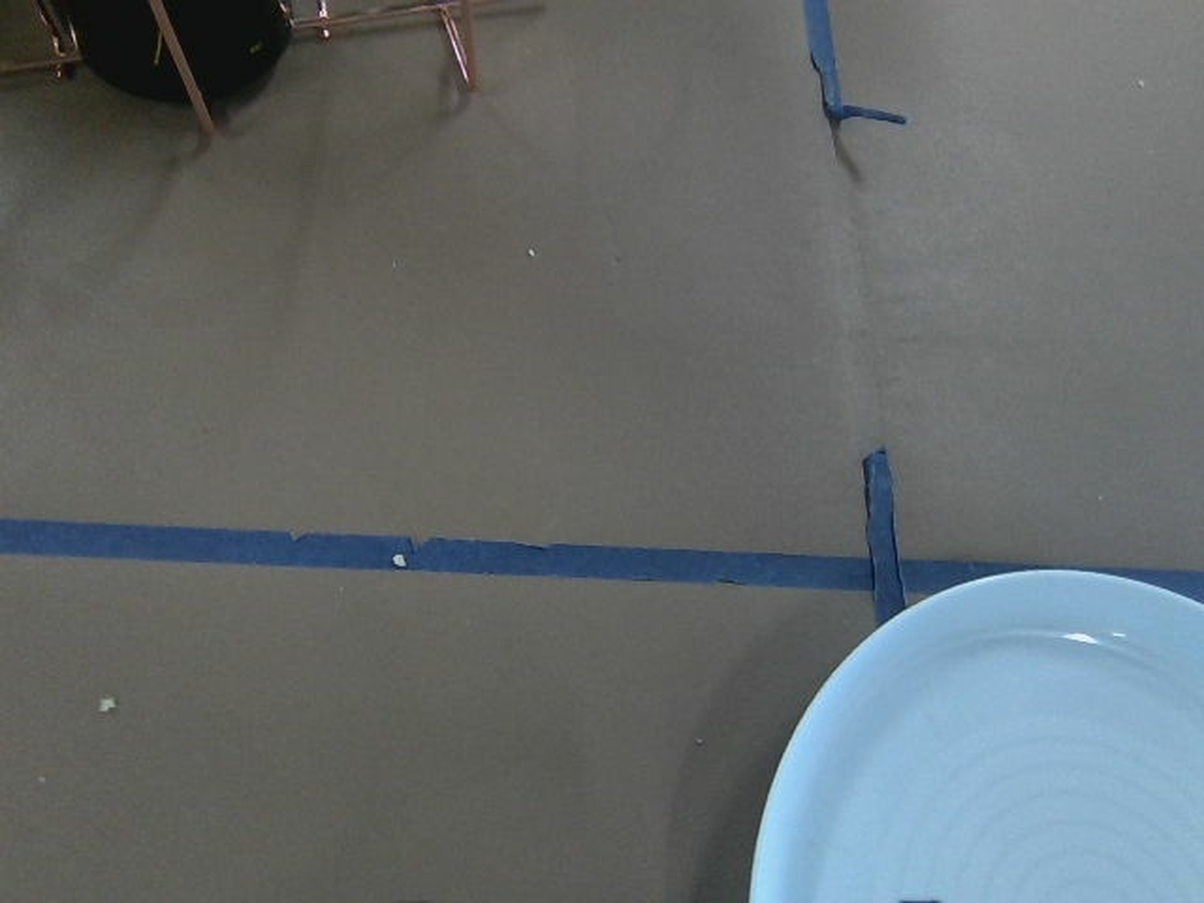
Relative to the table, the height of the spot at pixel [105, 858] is 0.0 cm.
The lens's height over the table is 23.6 cm.
